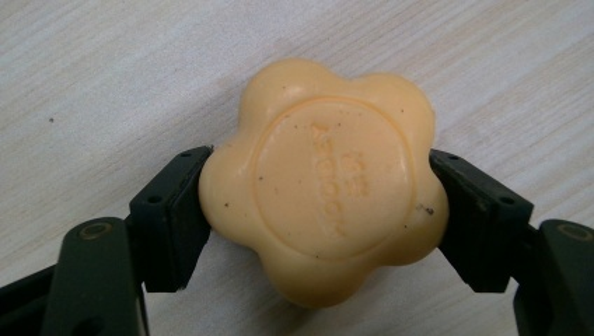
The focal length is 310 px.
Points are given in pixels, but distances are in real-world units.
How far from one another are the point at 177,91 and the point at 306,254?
0.073 meters

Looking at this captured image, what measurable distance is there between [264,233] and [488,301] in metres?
0.094

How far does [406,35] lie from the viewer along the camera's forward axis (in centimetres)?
10.8

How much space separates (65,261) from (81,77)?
73mm

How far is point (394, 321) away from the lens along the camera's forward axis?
11.0 centimetres

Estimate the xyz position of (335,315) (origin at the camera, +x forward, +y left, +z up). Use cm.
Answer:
(10.9, -1.4, -5.3)

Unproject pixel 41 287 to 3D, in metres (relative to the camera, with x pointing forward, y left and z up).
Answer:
(0.061, 0.052, -0.024)

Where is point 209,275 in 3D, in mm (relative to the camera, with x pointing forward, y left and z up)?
(107, 31, -38)

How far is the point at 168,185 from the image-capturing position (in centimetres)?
7.2

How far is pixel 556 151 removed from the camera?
111 mm

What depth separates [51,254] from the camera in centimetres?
10.4

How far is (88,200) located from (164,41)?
61mm

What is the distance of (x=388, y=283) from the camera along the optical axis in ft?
0.359

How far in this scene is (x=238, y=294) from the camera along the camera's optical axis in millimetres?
107

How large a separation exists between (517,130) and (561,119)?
1.7cm

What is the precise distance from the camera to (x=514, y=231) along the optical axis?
0.225ft

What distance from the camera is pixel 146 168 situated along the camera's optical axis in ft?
0.345

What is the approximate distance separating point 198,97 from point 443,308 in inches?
4.58
